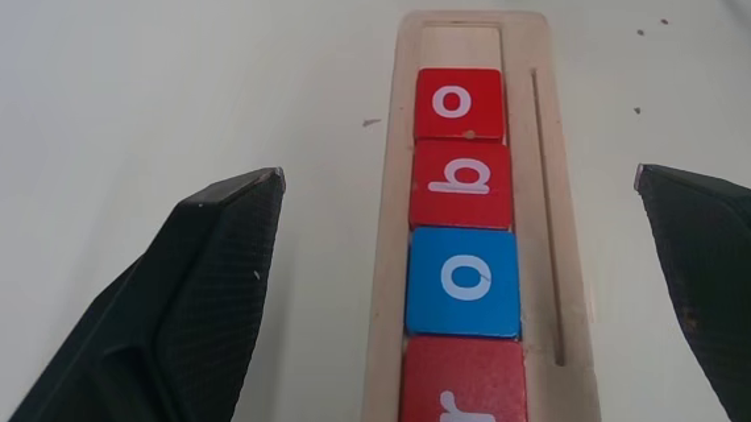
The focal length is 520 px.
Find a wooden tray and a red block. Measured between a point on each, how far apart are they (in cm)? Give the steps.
Wooden tray: at (509, 41), depth ≈ 18.7 cm
Red block: at (463, 383), depth ≈ 11.7 cm
Offset across the image ≈ 9.3 cm
Depth offset = 18.7 - 11.7 = 7.0 cm
Total distance = √(offset across the image² + depth offset²) = √(9.3² + 7.0²) = 11.6 cm
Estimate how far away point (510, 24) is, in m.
0.193
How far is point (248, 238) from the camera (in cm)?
8.4
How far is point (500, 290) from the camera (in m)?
0.129
